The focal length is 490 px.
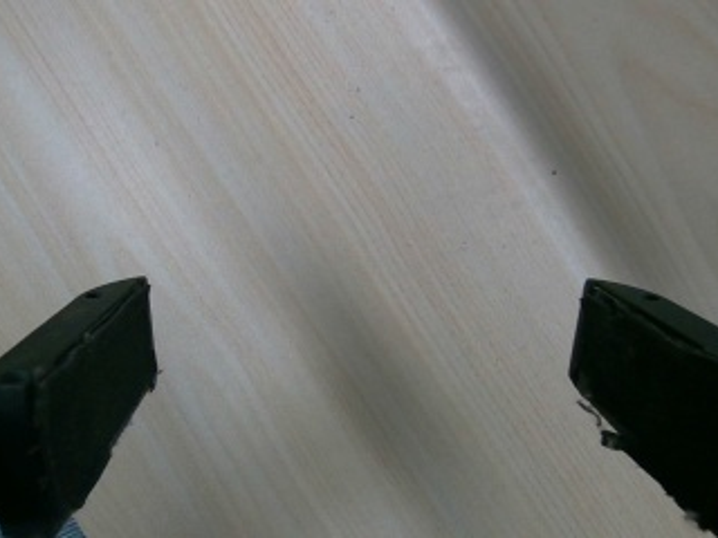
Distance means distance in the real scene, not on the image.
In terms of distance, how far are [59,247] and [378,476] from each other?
0.439 feet

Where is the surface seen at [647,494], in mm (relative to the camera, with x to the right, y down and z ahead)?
(96, 76, 171)

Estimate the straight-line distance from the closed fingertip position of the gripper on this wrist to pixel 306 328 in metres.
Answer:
0.055

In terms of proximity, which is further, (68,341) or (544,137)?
(544,137)

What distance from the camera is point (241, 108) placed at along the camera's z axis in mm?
161

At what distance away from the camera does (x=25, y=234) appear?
0.158 meters

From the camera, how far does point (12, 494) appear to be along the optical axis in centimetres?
5.9

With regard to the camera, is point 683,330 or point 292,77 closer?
point 683,330

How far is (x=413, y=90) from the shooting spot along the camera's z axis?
164 millimetres

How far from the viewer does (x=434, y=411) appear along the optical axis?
6.55 inches

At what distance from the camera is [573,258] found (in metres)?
0.168

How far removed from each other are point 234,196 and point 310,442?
0.286 ft

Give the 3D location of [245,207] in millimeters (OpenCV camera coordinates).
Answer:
(-38, -21, 162)

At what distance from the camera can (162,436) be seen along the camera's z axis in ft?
0.529

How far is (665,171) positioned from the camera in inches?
6.66

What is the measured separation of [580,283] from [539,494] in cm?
7.2

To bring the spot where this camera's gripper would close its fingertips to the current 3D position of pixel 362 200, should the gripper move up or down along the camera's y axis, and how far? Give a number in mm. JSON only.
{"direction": "up", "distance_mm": 29}

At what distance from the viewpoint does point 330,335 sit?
0.164 meters

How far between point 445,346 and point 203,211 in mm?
93

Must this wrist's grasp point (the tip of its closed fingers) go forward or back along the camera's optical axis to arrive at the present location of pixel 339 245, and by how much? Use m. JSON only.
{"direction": "forward", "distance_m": 0.051}

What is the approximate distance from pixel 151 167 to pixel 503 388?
0.140 meters

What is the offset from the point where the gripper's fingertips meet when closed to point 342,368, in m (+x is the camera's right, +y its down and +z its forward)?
(-0.006, 0.027, 0.052)

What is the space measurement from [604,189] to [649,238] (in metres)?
0.022

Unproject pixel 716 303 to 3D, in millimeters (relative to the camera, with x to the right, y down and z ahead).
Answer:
(118, 12, 171)

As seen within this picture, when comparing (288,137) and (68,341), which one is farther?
(288,137)
